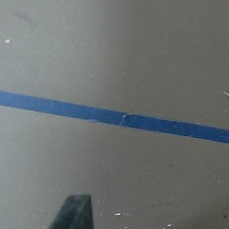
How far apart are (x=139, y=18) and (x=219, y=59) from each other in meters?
0.053

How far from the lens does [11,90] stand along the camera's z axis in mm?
301

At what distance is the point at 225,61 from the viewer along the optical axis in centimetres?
26.8

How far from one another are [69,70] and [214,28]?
0.092 m

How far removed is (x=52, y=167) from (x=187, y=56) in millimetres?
119

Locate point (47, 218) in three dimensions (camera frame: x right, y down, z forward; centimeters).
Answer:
(-4.5, 7.2, 34.0)

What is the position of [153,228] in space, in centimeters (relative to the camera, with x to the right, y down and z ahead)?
(2.8, 8.0, 32.9)

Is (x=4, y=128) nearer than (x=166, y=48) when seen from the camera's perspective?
No

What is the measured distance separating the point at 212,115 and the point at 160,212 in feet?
0.269

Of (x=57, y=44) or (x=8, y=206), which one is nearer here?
(x=57, y=44)

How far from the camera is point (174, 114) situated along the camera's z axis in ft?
0.947

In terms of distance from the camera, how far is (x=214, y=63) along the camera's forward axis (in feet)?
0.885

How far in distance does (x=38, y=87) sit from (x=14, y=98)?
17 mm

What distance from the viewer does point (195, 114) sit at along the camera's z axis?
286 mm

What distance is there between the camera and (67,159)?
0.316 meters

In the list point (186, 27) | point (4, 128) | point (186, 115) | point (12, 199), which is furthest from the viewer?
point (12, 199)

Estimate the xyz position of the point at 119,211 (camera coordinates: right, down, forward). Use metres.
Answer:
(0.004, 0.067, 0.327)

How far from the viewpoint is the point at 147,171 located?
0.310 meters

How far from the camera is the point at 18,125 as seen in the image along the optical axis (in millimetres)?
311

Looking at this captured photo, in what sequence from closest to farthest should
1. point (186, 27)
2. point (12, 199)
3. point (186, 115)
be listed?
1. point (186, 27)
2. point (186, 115)
3. point (12, 199)

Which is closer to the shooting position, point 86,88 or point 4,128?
point 86,88

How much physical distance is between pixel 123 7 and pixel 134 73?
41mm

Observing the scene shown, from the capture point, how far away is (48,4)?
0.273 m
